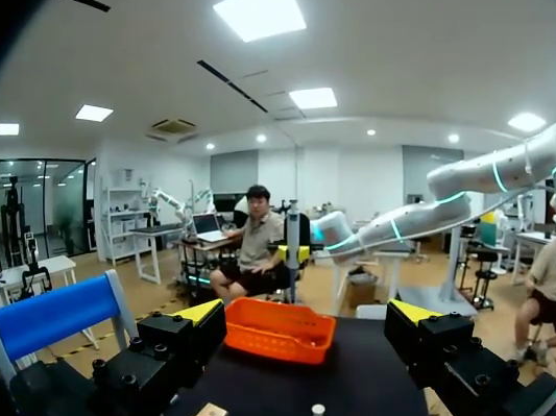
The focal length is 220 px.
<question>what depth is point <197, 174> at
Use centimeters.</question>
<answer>Its depth is about 607.6 cm.</answer>
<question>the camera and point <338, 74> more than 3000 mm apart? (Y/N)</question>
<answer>N</answer>
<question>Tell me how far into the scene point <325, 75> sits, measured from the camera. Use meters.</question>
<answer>Its depth is about 2.263 m.</answer>
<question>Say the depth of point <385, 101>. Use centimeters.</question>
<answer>The depth is 273.1 cm.</answer>
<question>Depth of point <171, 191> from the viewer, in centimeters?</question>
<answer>It's about 518.3 cm away.</answer>
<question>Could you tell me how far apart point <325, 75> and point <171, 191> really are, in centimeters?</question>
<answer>They're about 451.2 cm apart.</answer>
